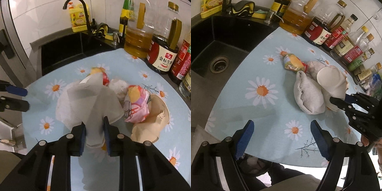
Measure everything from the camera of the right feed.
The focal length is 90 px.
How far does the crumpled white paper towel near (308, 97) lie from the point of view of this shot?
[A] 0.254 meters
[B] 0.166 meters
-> [B] 0.166 meters
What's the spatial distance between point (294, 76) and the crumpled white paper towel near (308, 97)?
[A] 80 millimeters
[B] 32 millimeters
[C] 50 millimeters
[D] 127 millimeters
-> [A] 80 millimeters
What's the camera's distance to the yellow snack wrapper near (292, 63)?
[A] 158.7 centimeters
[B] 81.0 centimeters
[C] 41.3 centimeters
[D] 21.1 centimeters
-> [D] 21.1 centimeters
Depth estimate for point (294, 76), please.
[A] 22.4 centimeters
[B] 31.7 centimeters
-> [A] 22.4 centimeters
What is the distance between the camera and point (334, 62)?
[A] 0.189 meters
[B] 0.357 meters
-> [B] 0.357 meters
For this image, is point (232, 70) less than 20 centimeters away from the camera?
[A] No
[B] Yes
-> [A] No
